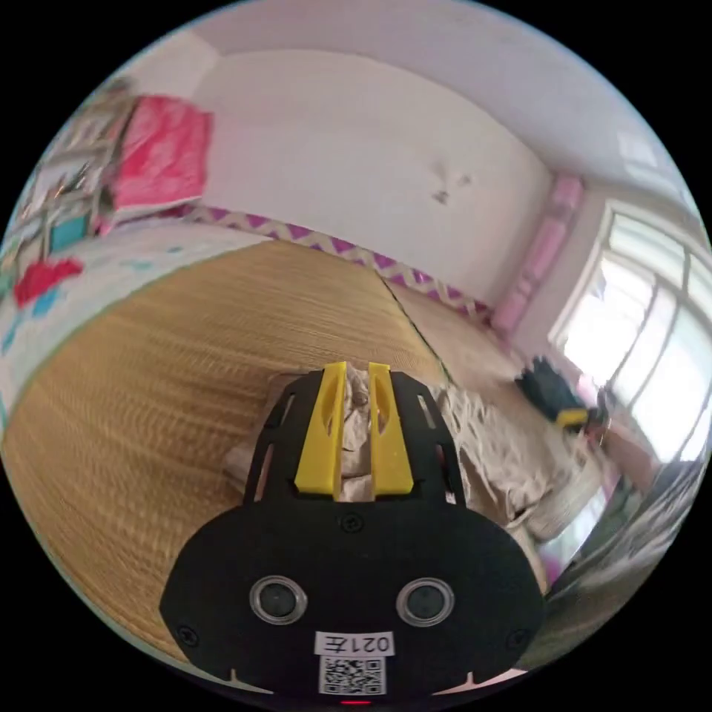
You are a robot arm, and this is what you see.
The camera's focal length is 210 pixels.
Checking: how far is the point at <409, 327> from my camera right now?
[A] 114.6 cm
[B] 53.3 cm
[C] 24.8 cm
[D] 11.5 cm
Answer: A
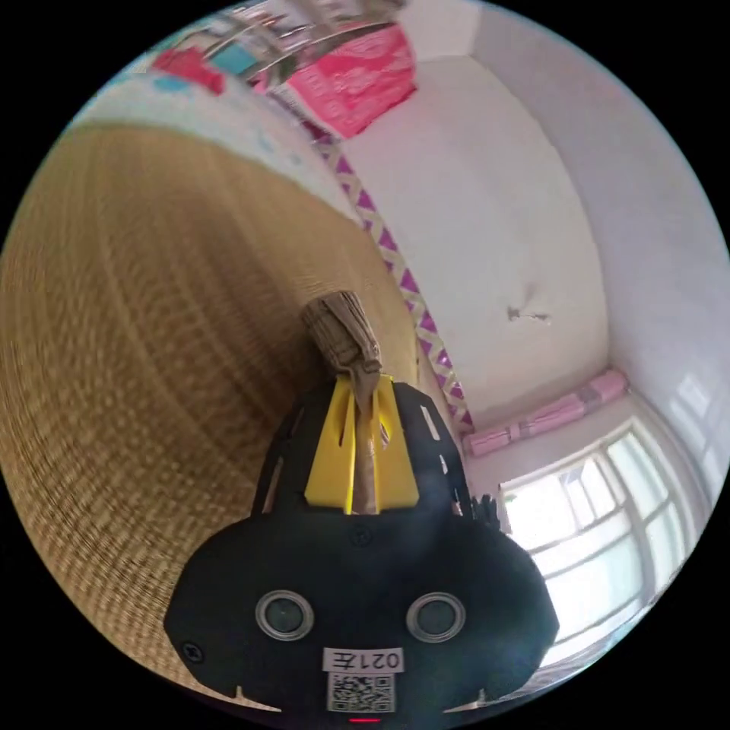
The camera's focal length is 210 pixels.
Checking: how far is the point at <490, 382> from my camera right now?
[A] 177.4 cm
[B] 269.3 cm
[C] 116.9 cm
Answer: B
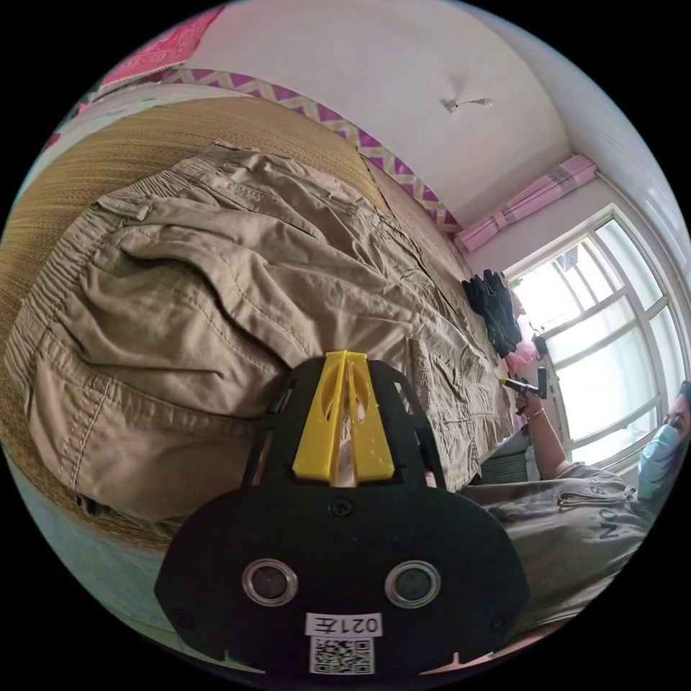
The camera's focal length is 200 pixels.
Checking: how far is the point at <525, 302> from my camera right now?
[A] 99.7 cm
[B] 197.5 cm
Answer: B
